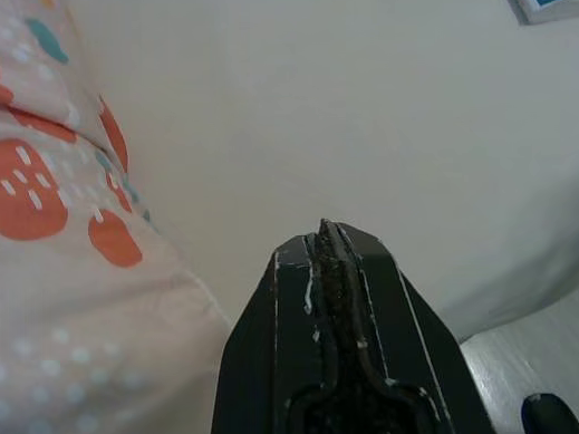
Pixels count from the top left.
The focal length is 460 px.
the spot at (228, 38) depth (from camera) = 10 inches
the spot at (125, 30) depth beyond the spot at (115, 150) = 2 inches
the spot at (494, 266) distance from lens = 8 inches
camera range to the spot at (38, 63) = 6 inches
